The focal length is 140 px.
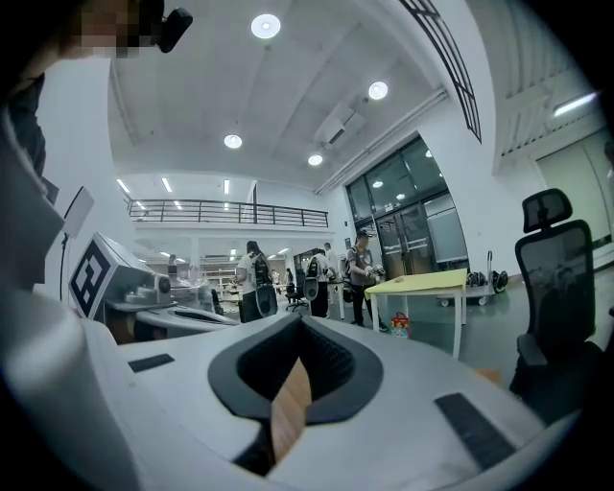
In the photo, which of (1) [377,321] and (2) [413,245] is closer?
(1) [377,321]

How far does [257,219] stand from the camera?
4.744m

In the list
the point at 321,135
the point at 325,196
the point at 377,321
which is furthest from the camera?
the point at 325,196

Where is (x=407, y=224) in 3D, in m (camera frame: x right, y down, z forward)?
(2.932, -0.569, 3.643)

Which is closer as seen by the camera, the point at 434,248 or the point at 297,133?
the point at 434,248

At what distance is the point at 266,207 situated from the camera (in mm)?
4964

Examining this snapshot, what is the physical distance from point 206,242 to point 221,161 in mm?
2818

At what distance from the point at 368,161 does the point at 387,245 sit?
9.066 feet

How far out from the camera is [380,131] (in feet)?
10.918

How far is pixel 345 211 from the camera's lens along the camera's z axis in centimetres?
515.0

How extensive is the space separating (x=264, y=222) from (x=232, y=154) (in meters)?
2.676

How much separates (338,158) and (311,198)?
1883 mm

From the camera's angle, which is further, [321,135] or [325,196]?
[325,196]

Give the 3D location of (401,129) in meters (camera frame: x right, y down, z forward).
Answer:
(2.744, -3.277, 3.022)

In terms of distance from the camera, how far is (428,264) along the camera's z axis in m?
3.119

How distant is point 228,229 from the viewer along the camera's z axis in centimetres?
400.3

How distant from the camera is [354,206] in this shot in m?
5.268

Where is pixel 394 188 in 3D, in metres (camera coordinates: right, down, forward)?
(2.743, -1.725, 3.862)

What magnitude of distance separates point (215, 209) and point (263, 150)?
8.566 feet

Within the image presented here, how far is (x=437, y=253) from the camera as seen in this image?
2.905 meters

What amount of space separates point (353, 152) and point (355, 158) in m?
0.287

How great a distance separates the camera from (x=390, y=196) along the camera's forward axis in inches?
157.13

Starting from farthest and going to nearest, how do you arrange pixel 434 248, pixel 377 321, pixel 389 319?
pixel 434 248, pixel 389 319, pixel 377 321
